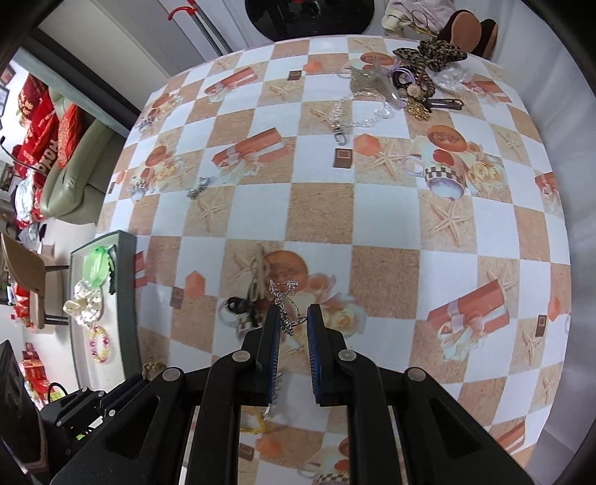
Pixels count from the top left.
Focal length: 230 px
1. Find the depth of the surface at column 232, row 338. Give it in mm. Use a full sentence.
The distance from the camera to the surface at column 232, row 338 is 221 millimetres.
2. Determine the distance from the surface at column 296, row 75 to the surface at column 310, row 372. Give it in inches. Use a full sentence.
In the real scene, the surface at column 296, row 75 and the surface at column 310, row 372 are separated by 15.2 inches, point to point.
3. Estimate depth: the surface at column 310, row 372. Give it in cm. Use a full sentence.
From the viewpoint of this photo, the surface at column 310, row 372 is 19.6 centimetres away.
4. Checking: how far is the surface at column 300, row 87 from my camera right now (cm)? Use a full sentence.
The surface at column 300, row 87 appears at a camera distance of 26.1 centimetres.
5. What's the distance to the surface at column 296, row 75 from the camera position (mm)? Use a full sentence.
Measured from the camera, the surface at column 296, row 75 is 267 millimetres away.
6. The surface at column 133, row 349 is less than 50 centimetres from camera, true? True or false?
True.
